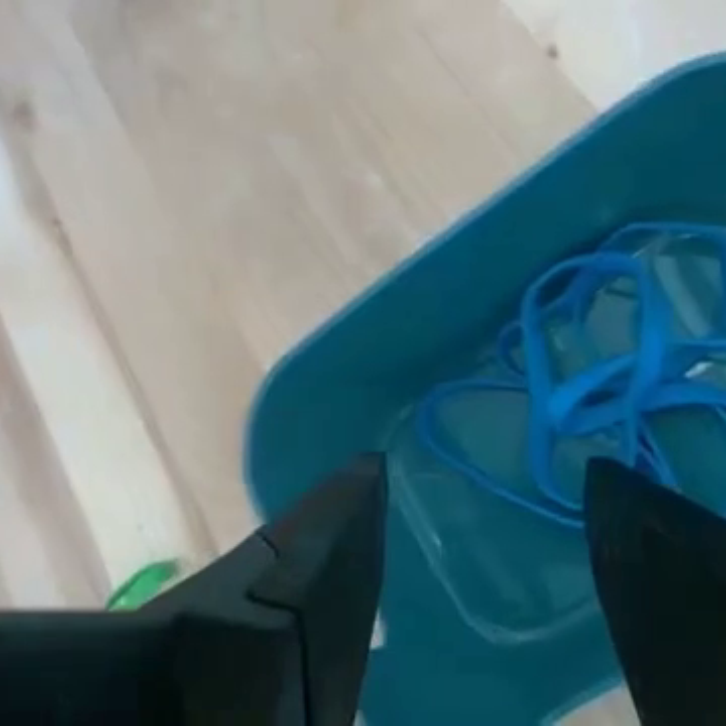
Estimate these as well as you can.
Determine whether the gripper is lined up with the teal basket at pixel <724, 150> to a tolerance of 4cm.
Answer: nope
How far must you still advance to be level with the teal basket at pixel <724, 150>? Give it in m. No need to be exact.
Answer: 0.06m
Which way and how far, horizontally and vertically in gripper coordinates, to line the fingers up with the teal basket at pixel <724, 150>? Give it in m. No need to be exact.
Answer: right: 0.06m, then up: 0.05m
